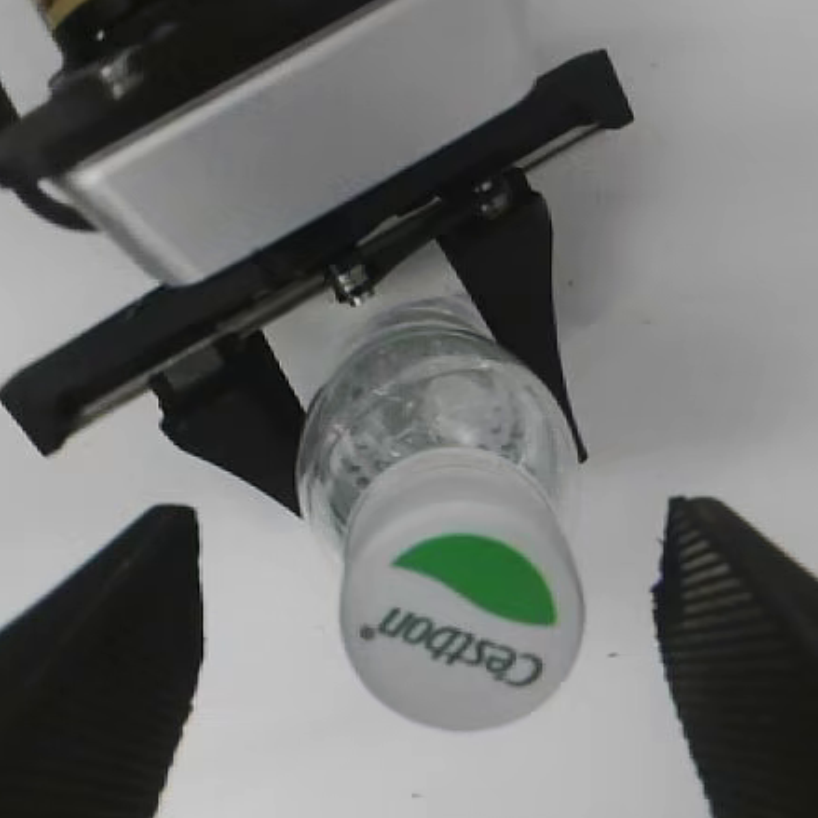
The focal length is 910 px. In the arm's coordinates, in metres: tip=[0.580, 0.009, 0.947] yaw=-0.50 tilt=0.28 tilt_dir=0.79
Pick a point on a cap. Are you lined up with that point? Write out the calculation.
Cap: pixel (461, 615)
Where the gripper would land: (437, 571)
Error right in the image ~ 0.001 m
Error up in the image ~ 0.000 m
Image right, in the arm's axes = (cos(yaw), sin(yaw)) = (cos(-0.50), sin(-0.50)) = (0.878, -0.479)
Image up, in the arm's axes = (-sin(yaw), cos(yaw)) = (0.479, 0.878)
Move = error right * image right + error up * image up = 0.001 * (0.878, -0.479) + 0.000 * (0.479, 0.878) = (0.001, 0.000) m
New position = tip + move = (0.580, 0.009) + (0.001, 0.000) = (0.581, 0.009) m
Length of the move = sqrt(0.001**2 + 0.000**2) = 0.001 m
Lined up (within 0.02 m)? 0.001 < 0.02, so yes
